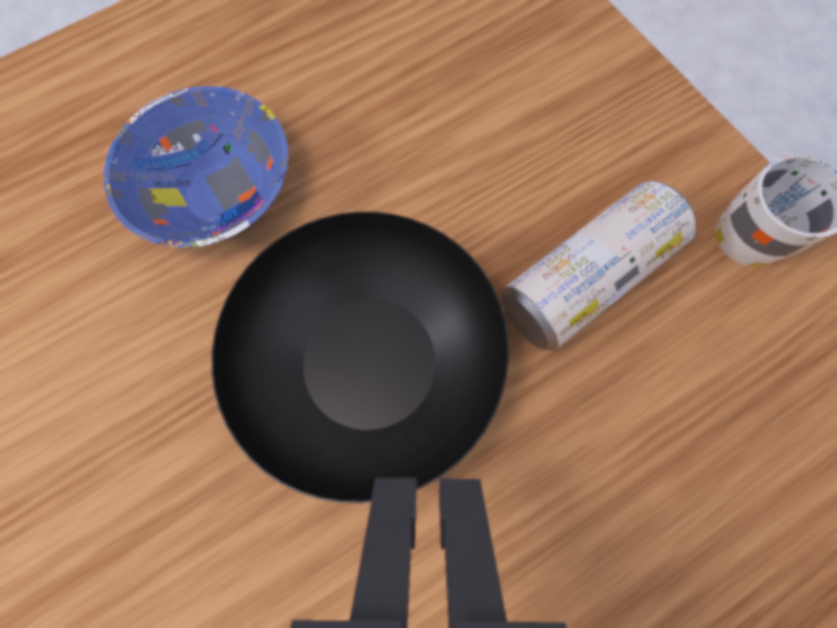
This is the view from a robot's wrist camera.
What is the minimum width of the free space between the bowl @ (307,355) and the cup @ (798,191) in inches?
7.1 in.
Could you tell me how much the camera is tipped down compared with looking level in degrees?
73 degrees.
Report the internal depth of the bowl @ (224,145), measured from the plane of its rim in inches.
1.6 in.
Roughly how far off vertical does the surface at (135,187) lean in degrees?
40 degrees.
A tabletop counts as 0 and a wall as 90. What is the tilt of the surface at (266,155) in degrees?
47 degrees.
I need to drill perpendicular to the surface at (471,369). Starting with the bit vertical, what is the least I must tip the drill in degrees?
40 degrees.
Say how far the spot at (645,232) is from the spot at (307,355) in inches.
9.5 in.
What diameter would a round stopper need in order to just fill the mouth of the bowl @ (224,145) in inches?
4.9 in.
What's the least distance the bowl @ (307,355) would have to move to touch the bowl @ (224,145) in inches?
1.1 in.
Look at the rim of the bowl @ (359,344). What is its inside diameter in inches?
7.0 in.
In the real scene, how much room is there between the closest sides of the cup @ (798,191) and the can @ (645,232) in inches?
1.2 in.
